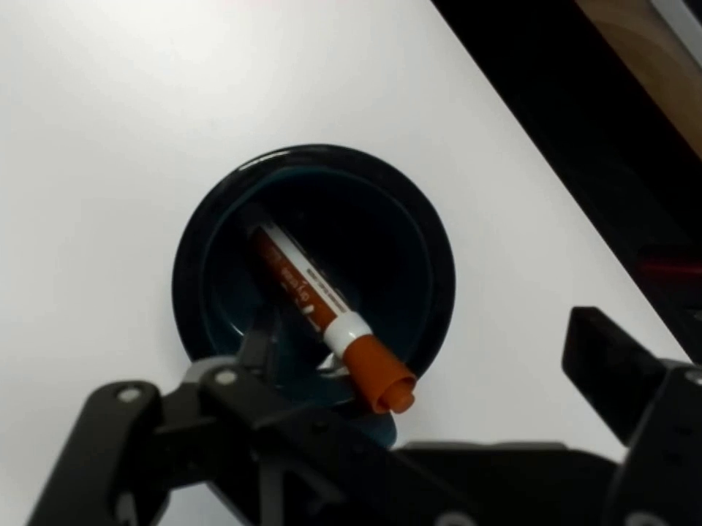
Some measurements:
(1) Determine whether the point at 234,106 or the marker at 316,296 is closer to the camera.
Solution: marker at 316,296
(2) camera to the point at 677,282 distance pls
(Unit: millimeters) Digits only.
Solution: 457
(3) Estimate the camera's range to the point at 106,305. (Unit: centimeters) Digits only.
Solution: 25.3
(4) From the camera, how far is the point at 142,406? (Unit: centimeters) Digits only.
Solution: 10.1
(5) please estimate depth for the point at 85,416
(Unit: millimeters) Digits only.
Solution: 98
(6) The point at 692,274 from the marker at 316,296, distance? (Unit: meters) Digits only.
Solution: 0.359
